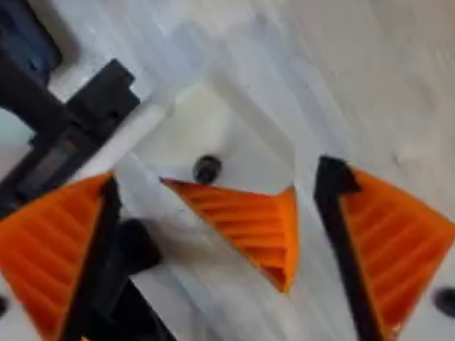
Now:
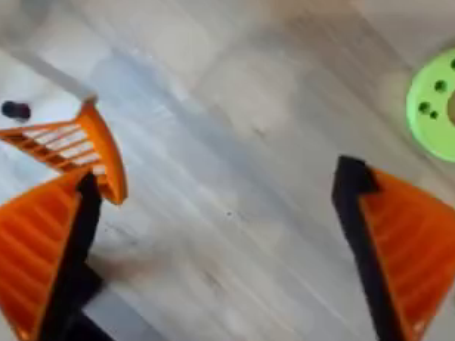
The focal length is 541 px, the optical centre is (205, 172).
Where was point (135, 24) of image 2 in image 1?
out of view
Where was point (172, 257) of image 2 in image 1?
hidden
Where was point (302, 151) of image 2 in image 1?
[437, 196]
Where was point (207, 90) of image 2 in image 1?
[356, 99]
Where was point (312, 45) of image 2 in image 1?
out of view
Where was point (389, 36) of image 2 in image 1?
out of view
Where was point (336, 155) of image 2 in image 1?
out of view
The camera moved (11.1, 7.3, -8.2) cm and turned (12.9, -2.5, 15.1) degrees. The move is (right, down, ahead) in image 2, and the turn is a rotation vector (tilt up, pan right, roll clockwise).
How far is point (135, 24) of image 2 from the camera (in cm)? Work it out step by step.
Match in image 1: out of view, so can't triangulate
Depth ≈ 44.5 cm
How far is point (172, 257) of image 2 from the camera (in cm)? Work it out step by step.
Match in image 1: hidden, so can't triangulate
Depth ≈ 48.5 cm
